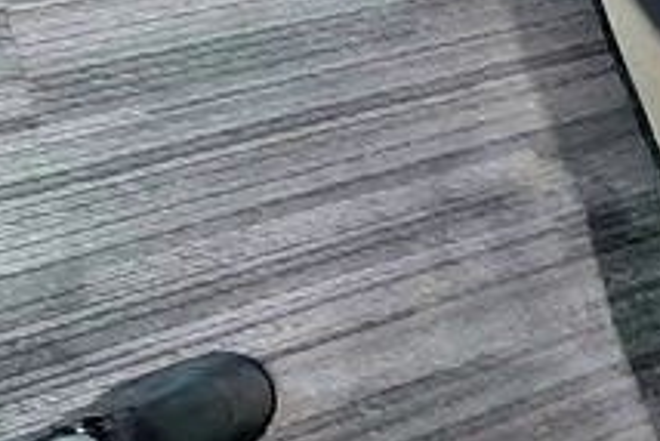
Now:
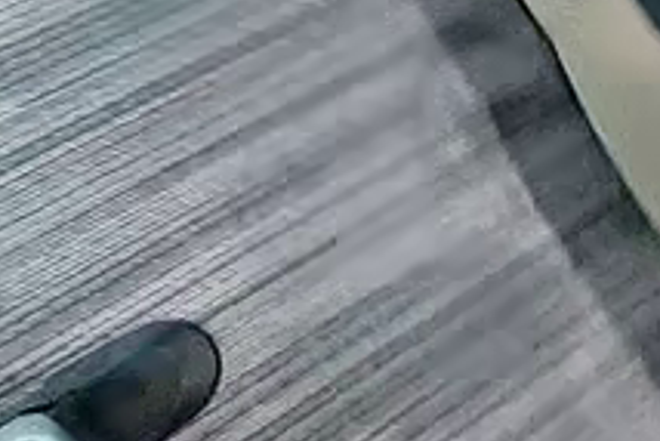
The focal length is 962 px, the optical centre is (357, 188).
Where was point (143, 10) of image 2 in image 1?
[281, 49]
